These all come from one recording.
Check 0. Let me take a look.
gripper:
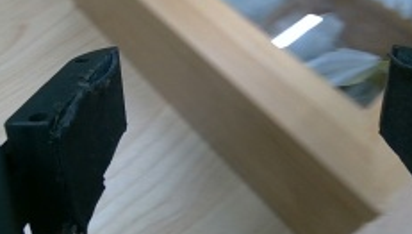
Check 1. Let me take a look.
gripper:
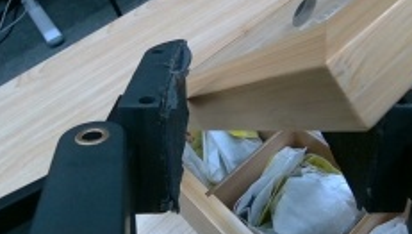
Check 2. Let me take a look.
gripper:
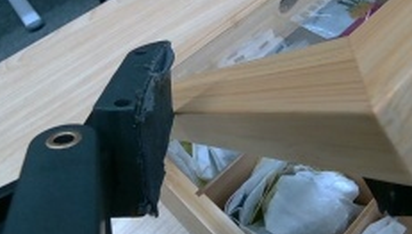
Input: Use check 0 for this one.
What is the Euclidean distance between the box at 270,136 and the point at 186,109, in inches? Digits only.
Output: 2.9
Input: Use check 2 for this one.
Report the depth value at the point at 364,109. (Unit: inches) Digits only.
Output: 2.4
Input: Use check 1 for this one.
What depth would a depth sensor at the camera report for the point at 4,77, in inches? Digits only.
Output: 62.7
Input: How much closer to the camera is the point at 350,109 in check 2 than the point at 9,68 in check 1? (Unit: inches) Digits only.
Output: 61.6
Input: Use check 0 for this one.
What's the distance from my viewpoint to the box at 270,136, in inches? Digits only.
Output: 5.6
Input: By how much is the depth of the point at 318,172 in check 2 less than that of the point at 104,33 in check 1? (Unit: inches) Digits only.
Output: 10.6
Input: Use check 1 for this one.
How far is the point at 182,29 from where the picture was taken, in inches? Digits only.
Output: 17.8
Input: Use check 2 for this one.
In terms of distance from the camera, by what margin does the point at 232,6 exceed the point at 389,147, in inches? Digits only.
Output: 14.5
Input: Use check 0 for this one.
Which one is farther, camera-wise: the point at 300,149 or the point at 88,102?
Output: point at 300,149
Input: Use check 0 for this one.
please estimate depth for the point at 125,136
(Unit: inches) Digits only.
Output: 8.7
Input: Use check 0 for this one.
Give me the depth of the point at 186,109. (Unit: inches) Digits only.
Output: 8.1
